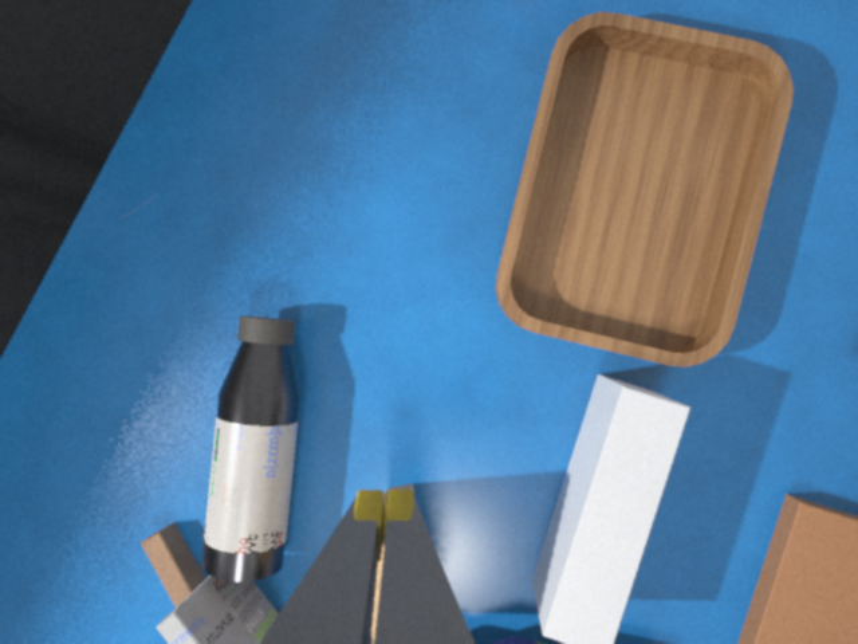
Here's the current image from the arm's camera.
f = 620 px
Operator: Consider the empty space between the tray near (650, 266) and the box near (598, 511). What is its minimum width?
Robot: Roughly 1.4 cm.
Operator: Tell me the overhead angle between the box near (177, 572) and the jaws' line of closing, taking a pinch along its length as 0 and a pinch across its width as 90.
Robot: Roughly 60 deg.
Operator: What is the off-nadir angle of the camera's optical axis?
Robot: Roughly 5 deg.
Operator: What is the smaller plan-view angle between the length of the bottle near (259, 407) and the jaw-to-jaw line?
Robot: Roughly 84 deg.
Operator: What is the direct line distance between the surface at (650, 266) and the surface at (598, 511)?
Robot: Roughly 13.8 cm.
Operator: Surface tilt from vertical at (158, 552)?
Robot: Roughly 89 deg.
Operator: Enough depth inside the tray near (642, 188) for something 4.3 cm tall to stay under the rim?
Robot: No.
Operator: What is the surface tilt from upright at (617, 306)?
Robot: Roughly 90 deg.
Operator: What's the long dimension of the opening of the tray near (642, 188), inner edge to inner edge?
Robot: Roughly 15.6 cm.
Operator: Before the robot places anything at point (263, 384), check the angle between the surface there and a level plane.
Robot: Roughly 28 deg.
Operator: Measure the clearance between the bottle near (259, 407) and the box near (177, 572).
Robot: Roughly 1.9 cm.
